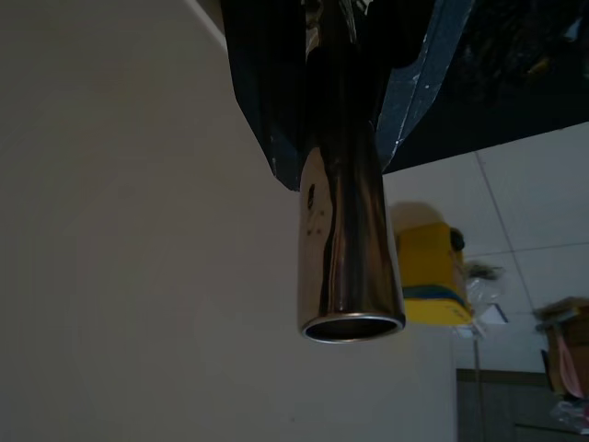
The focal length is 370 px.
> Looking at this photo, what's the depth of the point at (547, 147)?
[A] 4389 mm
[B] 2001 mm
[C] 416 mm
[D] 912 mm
D
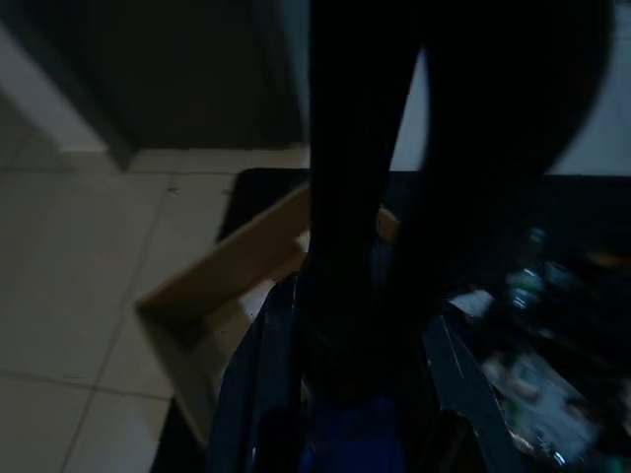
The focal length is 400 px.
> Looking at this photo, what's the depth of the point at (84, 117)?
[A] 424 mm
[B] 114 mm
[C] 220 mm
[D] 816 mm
D
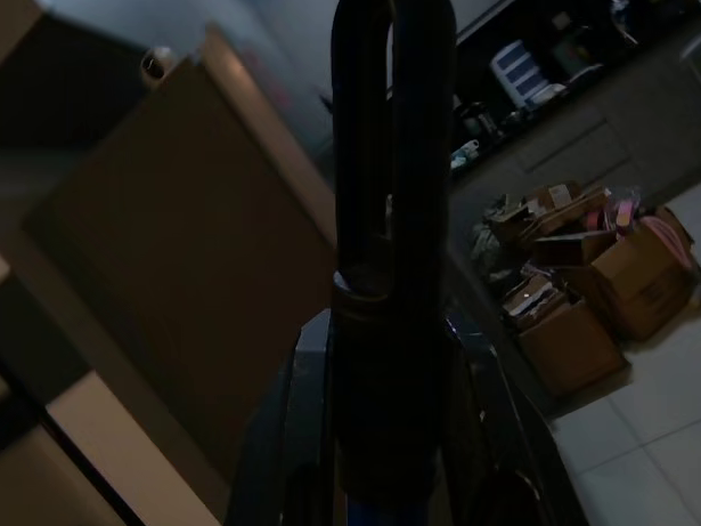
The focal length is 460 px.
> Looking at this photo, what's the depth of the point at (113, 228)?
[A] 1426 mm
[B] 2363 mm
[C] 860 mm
C
